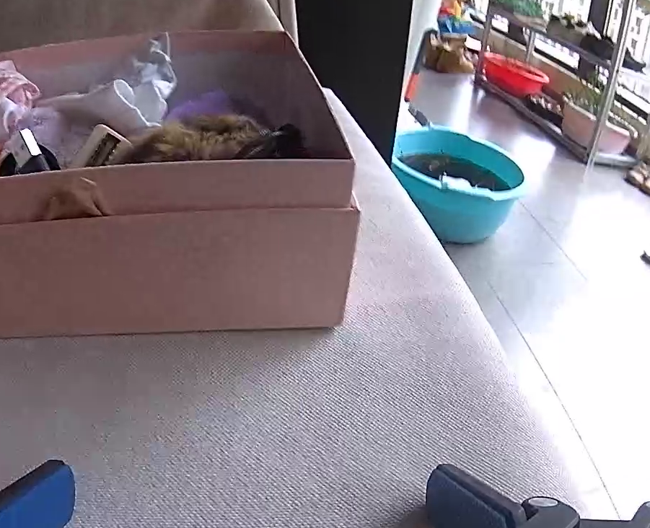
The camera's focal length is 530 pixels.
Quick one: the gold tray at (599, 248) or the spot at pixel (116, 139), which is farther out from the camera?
No gold tray in this image

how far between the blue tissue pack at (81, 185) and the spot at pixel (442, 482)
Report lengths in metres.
No blue tissue pack in this image

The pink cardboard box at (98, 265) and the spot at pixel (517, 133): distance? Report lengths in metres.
2.107 meters

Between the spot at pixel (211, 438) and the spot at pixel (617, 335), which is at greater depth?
The spot at pixel (617, 335)

